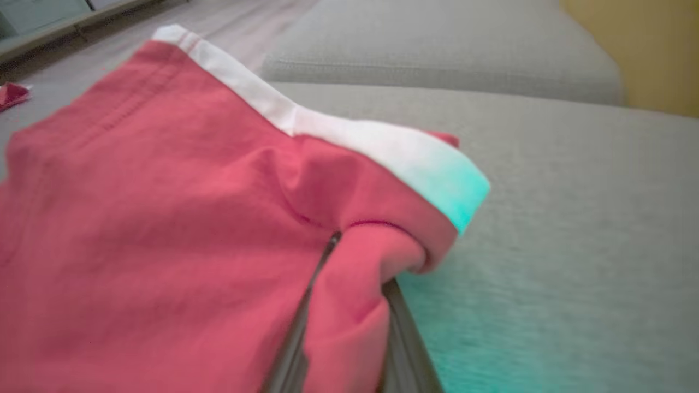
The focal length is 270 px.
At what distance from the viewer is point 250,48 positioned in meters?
1.404

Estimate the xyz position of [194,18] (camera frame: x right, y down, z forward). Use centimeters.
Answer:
(-113.1, -145.7, 190.2)

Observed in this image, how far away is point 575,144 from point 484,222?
0.366 ft

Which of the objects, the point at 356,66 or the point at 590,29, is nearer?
the point at 356,66

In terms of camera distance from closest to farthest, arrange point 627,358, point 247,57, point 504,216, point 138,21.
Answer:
point 627,358, point 504,216, point 247,57, point 138,21

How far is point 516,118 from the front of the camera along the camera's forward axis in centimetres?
20.4

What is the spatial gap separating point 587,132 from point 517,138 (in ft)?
0.197

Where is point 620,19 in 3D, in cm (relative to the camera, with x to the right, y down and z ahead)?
(44.4, -32.8, 41.1)

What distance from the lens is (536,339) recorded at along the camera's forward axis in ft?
0.315

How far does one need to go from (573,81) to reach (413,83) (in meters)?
0.209

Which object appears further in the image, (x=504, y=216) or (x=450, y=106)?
(x=450, y=106)

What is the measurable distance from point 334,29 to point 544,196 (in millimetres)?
426

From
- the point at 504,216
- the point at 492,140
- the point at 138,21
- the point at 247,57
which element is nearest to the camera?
the point at 504,216

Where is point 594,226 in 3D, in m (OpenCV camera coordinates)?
(0.120, 0.004, 0.129)

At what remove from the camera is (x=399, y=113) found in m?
0.212

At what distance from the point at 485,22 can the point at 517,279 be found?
0.462 m

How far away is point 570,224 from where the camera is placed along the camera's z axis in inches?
5.09

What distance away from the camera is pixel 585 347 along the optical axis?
9.4 cm

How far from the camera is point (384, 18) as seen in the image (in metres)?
0.428

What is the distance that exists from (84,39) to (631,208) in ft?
9.567

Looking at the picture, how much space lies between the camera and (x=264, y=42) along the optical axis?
1469mm

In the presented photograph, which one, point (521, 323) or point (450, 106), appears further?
point (450, 106)

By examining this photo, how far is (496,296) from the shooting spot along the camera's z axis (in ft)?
0.350
